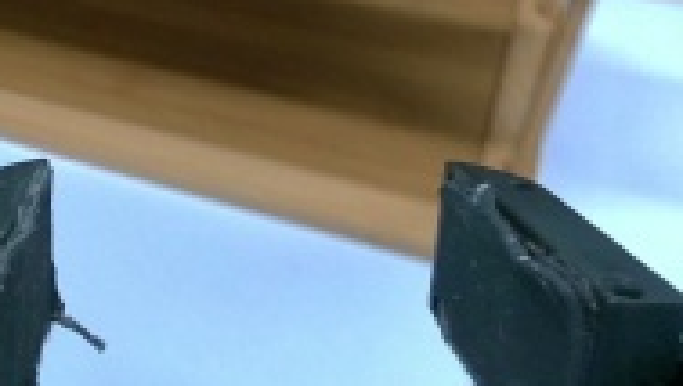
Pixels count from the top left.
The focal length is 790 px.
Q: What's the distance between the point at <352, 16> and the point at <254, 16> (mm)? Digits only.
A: 47
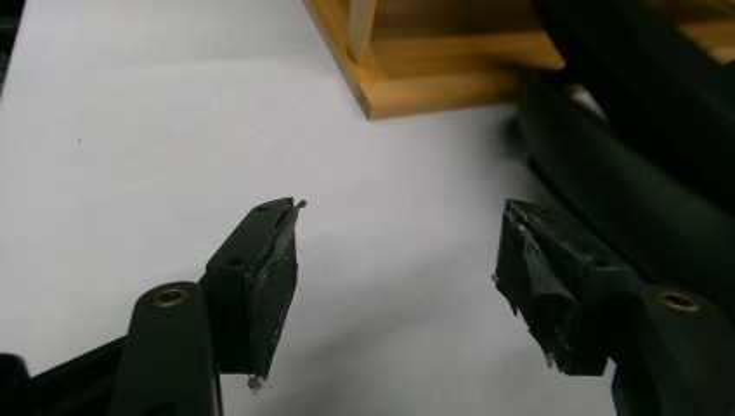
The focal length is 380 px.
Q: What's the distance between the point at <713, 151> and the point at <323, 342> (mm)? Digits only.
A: 150
